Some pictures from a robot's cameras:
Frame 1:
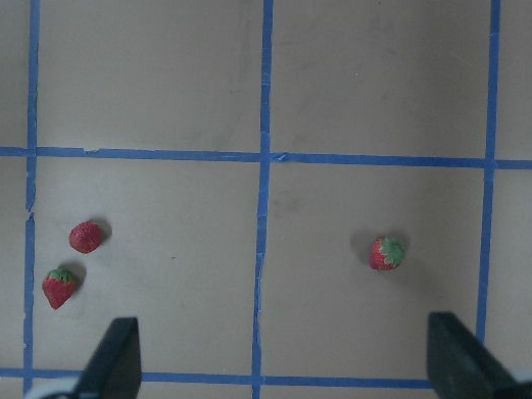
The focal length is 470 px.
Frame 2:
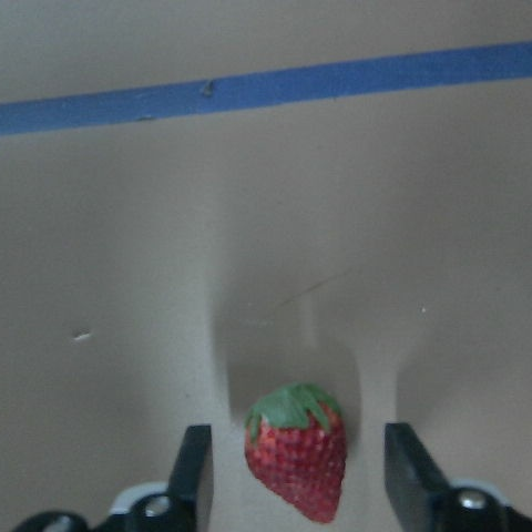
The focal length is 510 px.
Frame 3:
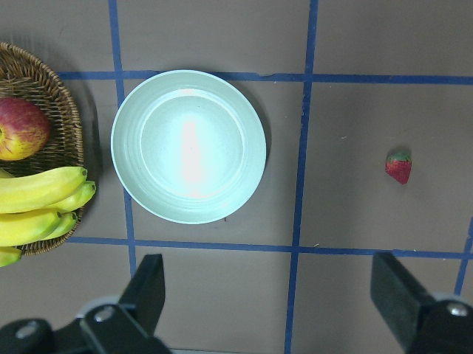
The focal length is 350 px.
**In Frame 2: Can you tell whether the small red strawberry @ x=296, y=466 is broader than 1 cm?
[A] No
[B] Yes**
B

